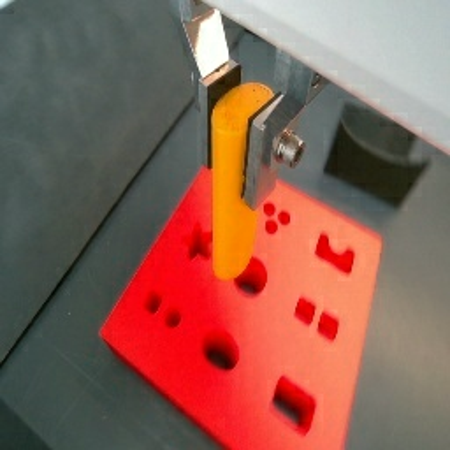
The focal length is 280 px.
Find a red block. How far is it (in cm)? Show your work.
Position in the image: (269, 357)
Edges: (148, 254), (357, 372)
Span in the image = √((357 - 148)² + (372 - 254)²) = 240 px
True span ≈ 23.2 cm
Distance from the camera = focal length · true span / span in the image = 280 · 23.2 / 240 = 27.1 cm
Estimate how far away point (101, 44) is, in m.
0.389
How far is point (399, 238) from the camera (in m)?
0.390
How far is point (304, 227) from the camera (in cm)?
33.1
